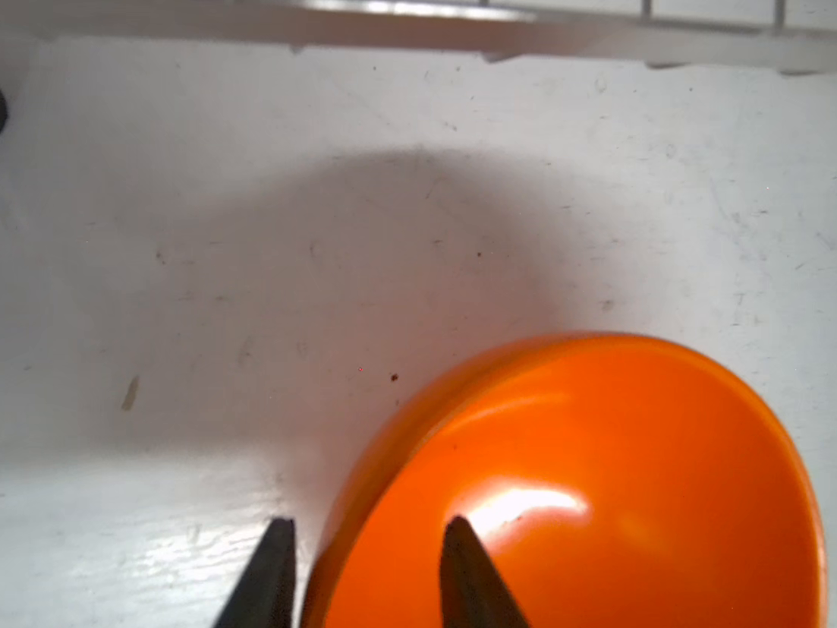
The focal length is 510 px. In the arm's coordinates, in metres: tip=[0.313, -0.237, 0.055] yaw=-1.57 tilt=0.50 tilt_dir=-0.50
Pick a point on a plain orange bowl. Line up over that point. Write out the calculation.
Plain orange bowl: at (619, 466)
Where the gripper would land: (318, 445)
Offset right in the image ≈ 0.063 m
Offset up in the image ≈ 0.004 m
Image right, in the arm's axes = (cos(yaw), sin(yaw)) = (cos(-1.57), sin(-1.57)) = (0.001, -1.000)
Image up, in the arm's axes = (-sin(yaw), cos(yaw)) = (1.000, 0.001)
Move = offset right × image right + offset up × image up = 0.063 × (0.001, -1.000) + 0.004 × (1.000, 0.001) = (0.004, -0.063) m
New position = tip + move = (0.313, -0.237) + (0.004, -0.063) = (0.317, -0.300) m
Distance to move = √(0.004² + (-0.063)²) = 0.063 m
Already lined up (within 0.02 m)? 0.063 ≥ 0.02, so no
